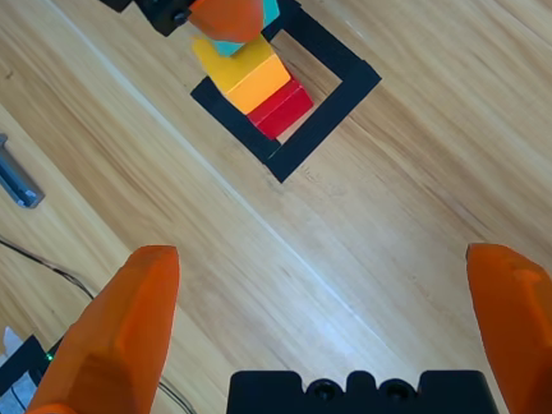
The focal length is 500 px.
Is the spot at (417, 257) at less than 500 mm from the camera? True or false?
True.
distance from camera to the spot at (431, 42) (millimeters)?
Around 345 mm.
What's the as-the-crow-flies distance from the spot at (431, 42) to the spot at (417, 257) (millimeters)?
Around 148 mm.
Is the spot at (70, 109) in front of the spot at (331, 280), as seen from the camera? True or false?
False.
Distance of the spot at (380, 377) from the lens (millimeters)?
Around 331 mm.
